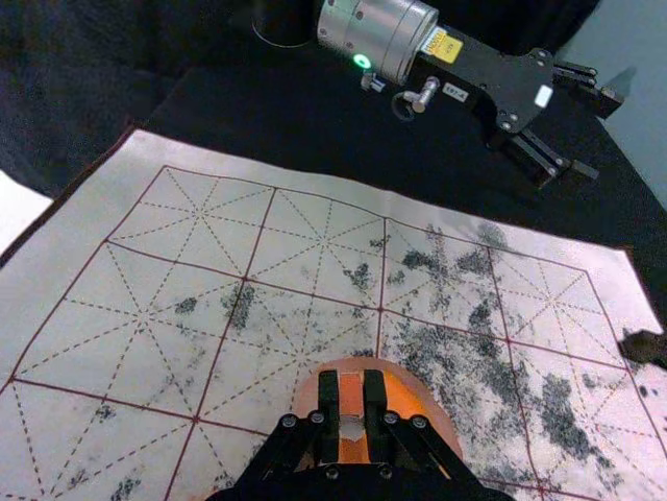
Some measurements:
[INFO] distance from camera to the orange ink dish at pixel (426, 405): 23.5 centimetres
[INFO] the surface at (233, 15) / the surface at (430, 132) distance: 35.6 centimetres
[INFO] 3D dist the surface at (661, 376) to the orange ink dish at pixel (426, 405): 21.1 centimetres
